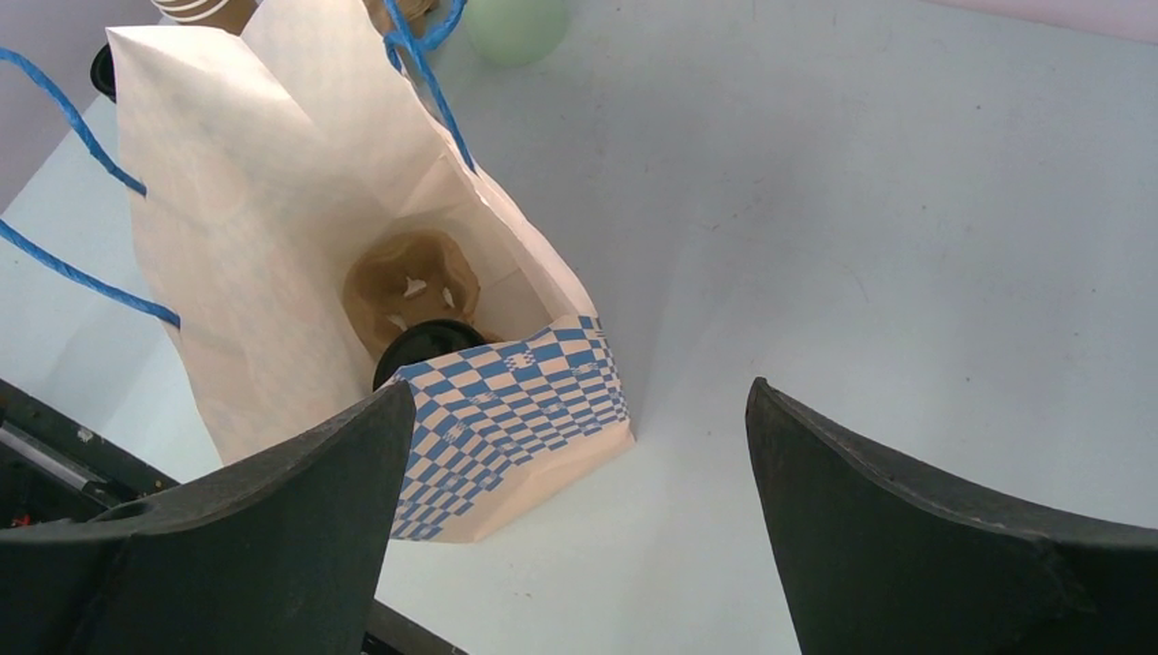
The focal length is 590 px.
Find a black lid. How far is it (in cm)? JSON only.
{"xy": [440, 337], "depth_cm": 40.3}
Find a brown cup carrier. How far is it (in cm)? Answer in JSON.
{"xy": [411, 283], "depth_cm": 53.5}
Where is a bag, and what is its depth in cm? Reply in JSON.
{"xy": [295, 160], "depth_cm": 38.9}
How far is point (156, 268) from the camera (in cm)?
25.2
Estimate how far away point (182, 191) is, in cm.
30.3
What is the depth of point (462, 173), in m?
0.261
